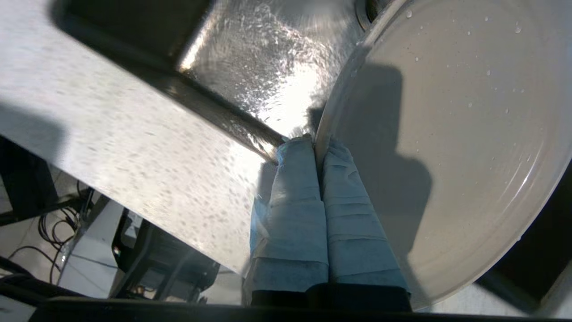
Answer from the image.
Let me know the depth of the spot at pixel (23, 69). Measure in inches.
approx. 8.7 inches

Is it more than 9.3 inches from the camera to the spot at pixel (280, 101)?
yes

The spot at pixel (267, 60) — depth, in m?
approx. 0.449 metres

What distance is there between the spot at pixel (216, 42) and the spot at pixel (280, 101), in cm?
approx. 13.2 centimetres

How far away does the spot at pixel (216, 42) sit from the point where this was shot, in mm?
approx. 440 millimetres

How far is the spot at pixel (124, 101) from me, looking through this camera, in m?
approx. 0.226 metres

